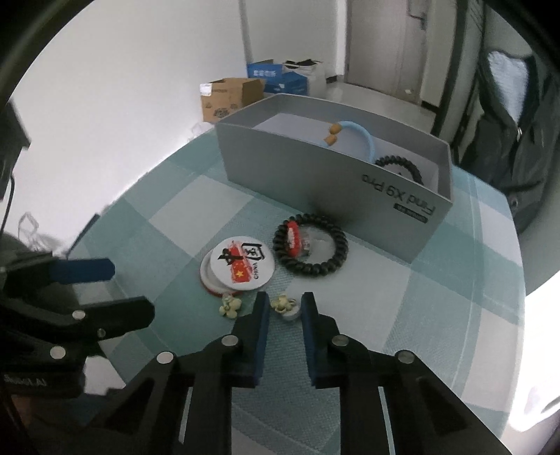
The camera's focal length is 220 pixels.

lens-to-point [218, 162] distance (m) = 0.22
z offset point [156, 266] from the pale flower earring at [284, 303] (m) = 0.03
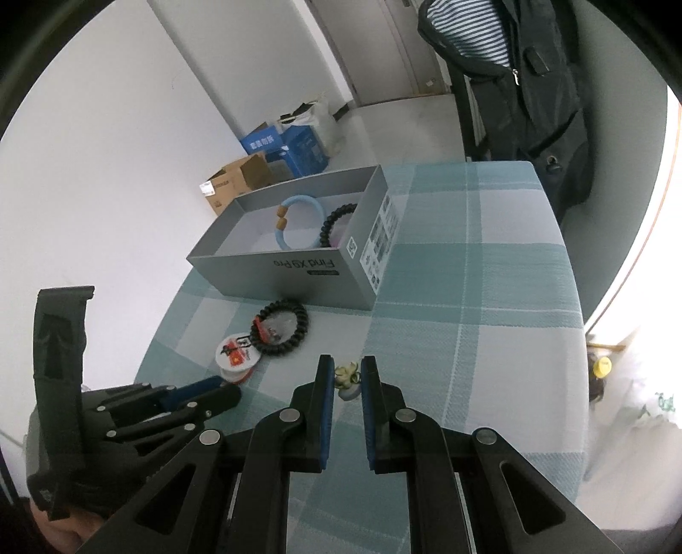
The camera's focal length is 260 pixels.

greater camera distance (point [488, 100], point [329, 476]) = point [488, 100]
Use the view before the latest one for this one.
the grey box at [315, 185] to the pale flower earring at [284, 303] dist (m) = 0.08
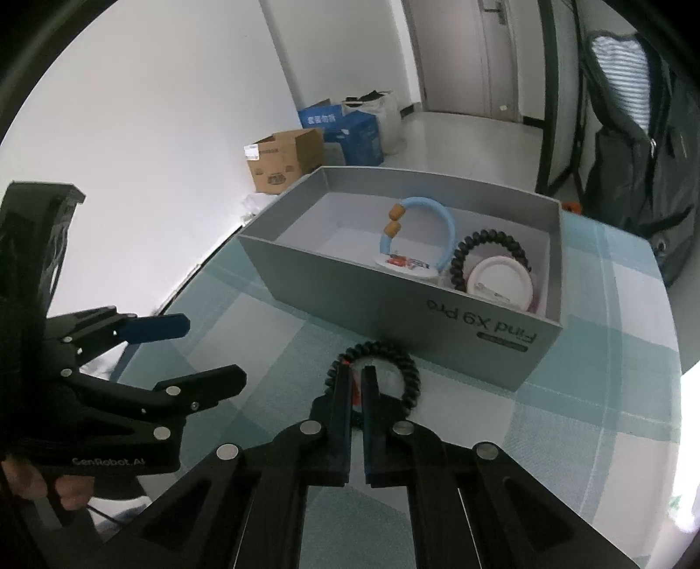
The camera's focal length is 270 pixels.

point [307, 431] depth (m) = 0.07
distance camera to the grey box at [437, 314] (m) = 0.11
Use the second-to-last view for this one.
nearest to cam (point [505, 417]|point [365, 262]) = point [505, 417]
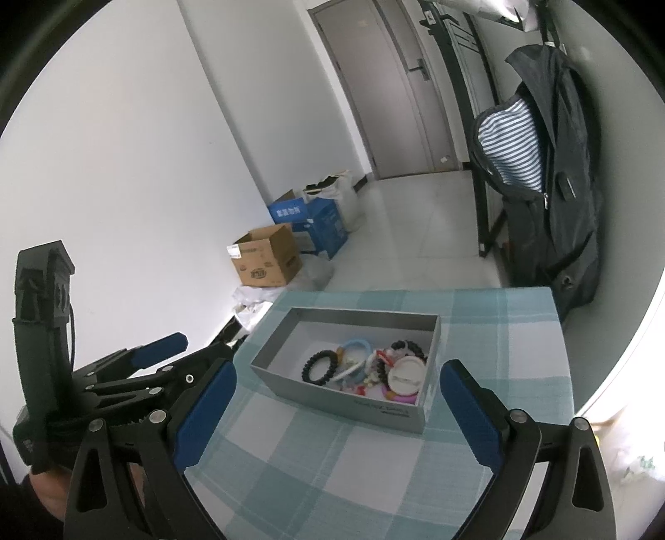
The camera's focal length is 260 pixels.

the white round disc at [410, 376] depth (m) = 0.23
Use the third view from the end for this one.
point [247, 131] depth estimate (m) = 1.15
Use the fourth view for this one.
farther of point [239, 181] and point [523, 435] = point [239, 181]
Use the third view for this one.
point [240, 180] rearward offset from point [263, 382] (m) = 0.77
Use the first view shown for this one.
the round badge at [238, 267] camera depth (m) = 0.13
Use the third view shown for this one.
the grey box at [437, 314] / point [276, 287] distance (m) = 0.12
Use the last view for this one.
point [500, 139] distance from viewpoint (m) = 0.25
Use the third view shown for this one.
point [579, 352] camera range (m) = 0.12
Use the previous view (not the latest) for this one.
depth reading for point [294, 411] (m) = 0.14
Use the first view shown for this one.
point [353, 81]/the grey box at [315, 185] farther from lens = point [353, 81]
